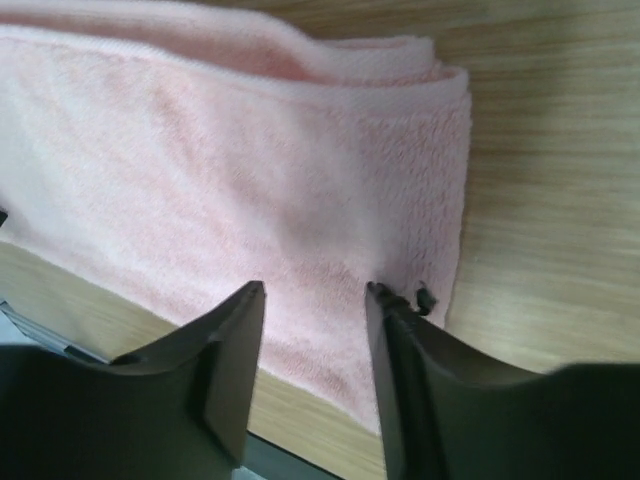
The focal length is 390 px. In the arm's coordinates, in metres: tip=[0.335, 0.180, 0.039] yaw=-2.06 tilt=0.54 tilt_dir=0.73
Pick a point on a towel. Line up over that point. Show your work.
Towel: at (194, 150)
Going straight down, the gripper lands at: (333, 262)
Offset right in the image ≈ -0.061 m
Offset up in the image ≈ 0.036 m
Image right, in the arm's axes = (cos(yaw), sin(yaw)) = (cos(-2.06), sin(-2.06)) = (-0.470, -0.883)
Image up, in the arm's axes = (-sin(yaw), cos(yaw)) = (0.883, -0.470)
Move = offset right * image right + offset up * image up = -0.061 * (-0.470, -0.883) + 0.036 * (0.883, -0.470) = (0.060, 0.037) m
Goal = tip + move = (0.335, 0.180) + (0.060, 0.037) = (0.395, 0.217) m
Distance to move = sqrt(0.060^2 + 0.037^2) = 0.070 m
Lined up before moving (within 0.02 m)? 0.070 >= 0.02, so no
